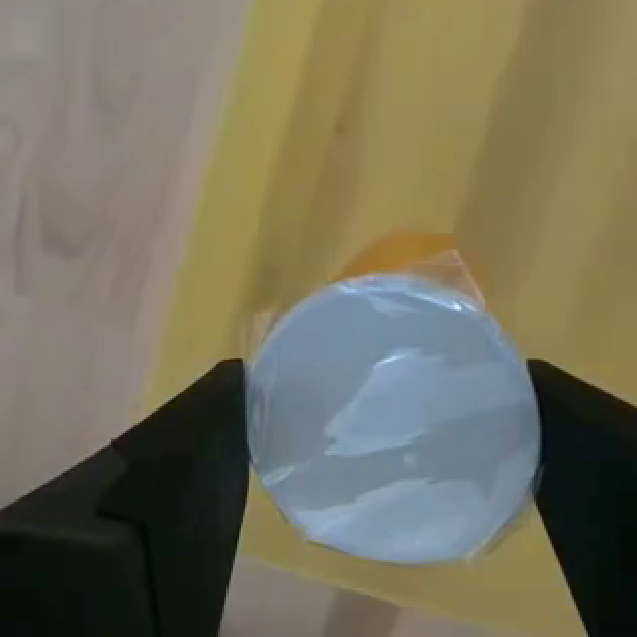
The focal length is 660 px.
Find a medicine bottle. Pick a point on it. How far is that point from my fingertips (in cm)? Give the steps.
Where the fingertips would meet: pixel (389, 394), depth: about 11.0 cm
Medicine bottle: pixel (389, 421), depth: about 9.5 cm
Forward = object depth - fingertip depth = 9.5 - 11.0 = -1.5 cm
Right of the fingertips: about -0.1 cm
Down from the fingertips: about 0.1 cm
Straight-line distance = sqrt(forward^2 + right^2 + down^2) = sqrt((-1.5)^2 + (-0.1)^2 + 0.1^2) = 1.5 cm
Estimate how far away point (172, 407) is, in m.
0.088
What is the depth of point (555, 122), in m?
0.208
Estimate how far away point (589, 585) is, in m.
0.083
